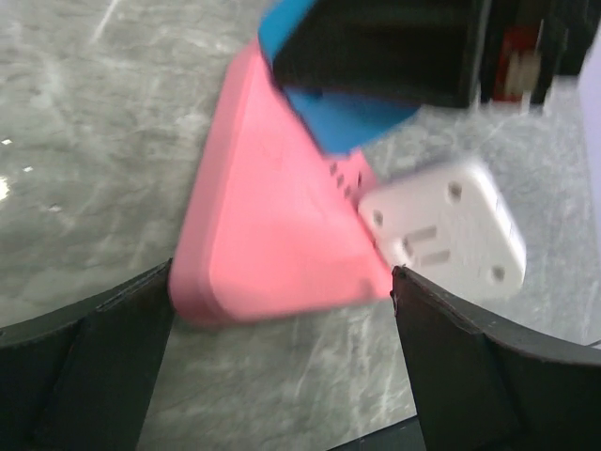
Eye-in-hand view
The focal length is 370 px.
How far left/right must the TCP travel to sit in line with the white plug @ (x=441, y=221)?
2.4 in to the right

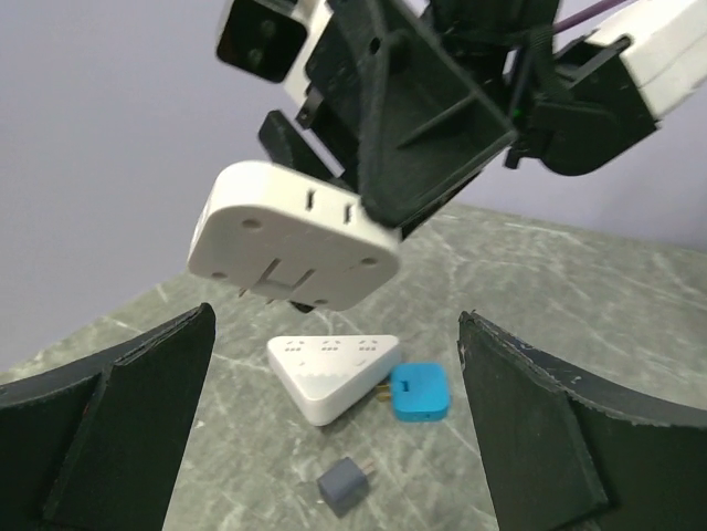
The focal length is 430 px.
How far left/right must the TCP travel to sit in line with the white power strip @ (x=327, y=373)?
0.8 in to the left

